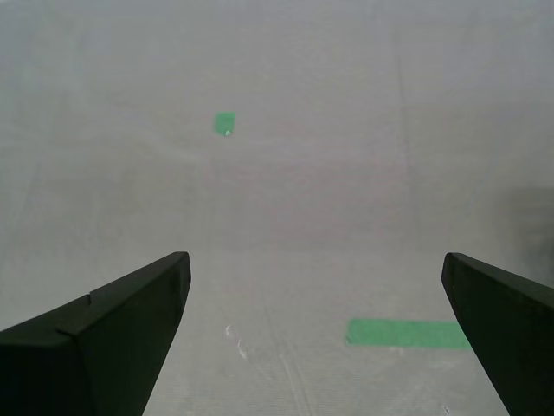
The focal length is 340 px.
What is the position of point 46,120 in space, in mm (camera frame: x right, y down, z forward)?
(-233, -89, 329)

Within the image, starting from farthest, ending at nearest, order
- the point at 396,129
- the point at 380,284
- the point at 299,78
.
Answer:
the point at 299,78 → the point at 396,129 → the point at 380,284

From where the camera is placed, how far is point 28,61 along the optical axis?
1.175ft

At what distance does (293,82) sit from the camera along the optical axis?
1.126 feet

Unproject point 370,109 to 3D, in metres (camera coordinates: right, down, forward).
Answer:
(0.083, -0.099, 0.330)

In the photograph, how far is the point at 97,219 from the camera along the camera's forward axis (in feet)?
0.948

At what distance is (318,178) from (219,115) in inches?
4.54

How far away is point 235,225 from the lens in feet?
0.938

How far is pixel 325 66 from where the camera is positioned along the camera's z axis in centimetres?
35.1

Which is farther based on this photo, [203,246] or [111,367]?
[203,246]

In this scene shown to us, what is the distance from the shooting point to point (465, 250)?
27.8cm

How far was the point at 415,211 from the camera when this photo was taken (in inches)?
11.43

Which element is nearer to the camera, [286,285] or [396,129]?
[286,285]

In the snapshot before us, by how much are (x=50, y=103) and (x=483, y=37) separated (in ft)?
1.509

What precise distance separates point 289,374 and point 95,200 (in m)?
0.218

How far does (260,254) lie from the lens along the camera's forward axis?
0.277 metres

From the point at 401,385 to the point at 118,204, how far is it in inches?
10.55

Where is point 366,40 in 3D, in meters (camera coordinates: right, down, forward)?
(0.089, -0.185, 0.365)

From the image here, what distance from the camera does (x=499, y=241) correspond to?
0.923ft

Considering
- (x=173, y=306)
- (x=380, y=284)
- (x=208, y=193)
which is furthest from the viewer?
(x=208, y=193)

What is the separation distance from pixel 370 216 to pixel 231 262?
12.3cm

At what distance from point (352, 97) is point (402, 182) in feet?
0.332

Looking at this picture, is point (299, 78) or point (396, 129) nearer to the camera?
point (396, 129)
